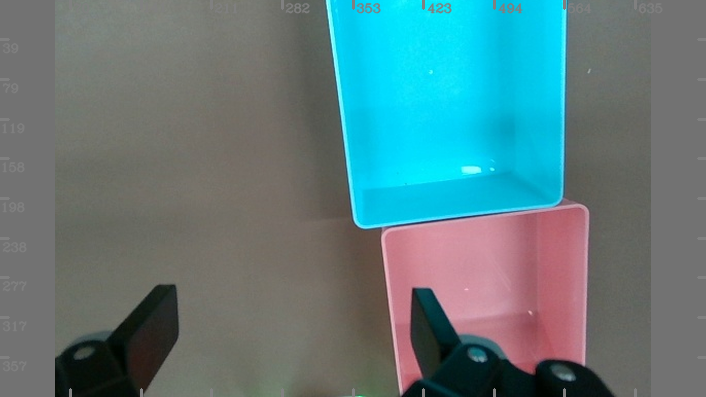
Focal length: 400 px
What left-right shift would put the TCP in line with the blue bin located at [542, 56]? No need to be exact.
261 millimetres to the right
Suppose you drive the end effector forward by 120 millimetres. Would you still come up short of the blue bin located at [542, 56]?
yes
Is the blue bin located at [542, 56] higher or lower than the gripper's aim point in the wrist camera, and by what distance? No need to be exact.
133 millimetres up
